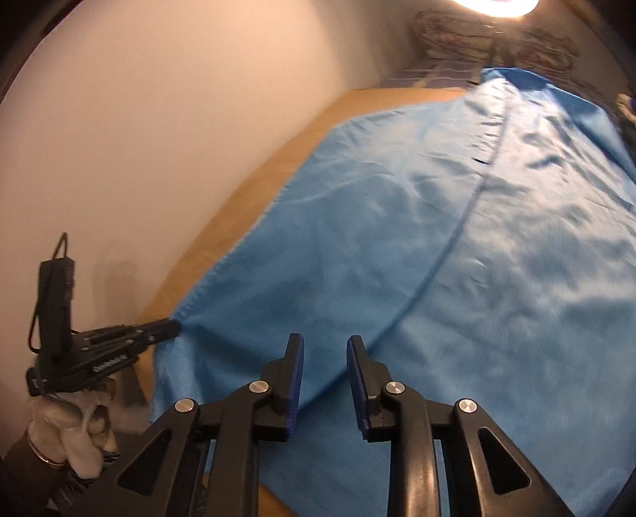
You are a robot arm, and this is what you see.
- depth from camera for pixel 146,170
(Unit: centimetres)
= 26.4
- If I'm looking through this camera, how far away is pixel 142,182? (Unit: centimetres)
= 26.7
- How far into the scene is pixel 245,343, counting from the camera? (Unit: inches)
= 7.5
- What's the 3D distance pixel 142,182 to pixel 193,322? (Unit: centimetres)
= 22.8
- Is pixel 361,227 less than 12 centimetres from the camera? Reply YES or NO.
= NO
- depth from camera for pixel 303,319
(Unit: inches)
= 7.6
